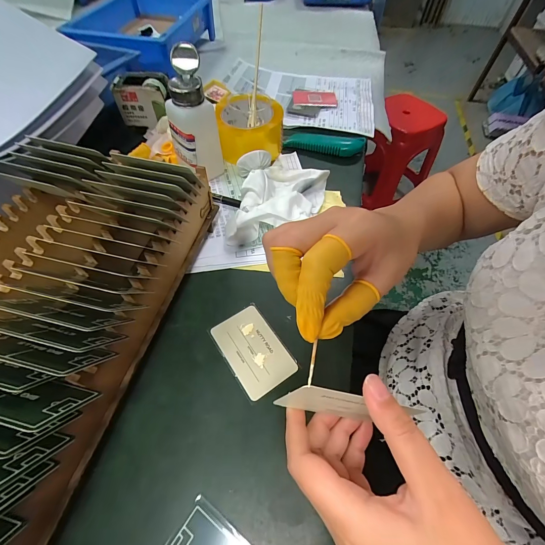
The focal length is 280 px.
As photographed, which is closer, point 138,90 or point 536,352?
point 536,352

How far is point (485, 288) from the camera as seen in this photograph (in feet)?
0.793

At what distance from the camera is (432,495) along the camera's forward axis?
0.137 m

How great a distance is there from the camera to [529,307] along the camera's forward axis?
0.211 meters

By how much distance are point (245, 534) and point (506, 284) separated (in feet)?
0.901

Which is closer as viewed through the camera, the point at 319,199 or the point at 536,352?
the point at 536,352

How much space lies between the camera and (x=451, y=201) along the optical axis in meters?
0.311

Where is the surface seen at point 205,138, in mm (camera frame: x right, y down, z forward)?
(-91, -183, 387)

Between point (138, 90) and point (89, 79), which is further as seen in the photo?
point (138, 90)

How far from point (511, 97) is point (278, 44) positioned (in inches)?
79.52

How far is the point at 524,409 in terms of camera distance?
0.636 feet

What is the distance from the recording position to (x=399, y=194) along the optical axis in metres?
1.349

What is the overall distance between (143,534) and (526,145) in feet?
1.390

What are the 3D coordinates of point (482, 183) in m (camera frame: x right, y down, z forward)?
(0.211, -0.090, 0.284)

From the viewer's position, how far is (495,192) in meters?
0.273

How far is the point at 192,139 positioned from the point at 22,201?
0.637ft

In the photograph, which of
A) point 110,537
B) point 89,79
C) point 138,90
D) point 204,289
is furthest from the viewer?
point 138,90

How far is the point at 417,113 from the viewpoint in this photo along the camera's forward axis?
1.084m

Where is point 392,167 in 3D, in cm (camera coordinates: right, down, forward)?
(49.9, -43.6, 117.5)

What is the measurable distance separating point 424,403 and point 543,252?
0.674 feet

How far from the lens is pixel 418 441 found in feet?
0.477

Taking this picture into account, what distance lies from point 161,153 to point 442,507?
0.483m

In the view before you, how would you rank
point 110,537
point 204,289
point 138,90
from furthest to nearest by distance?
point 138,90, point 204,289, point 110,537
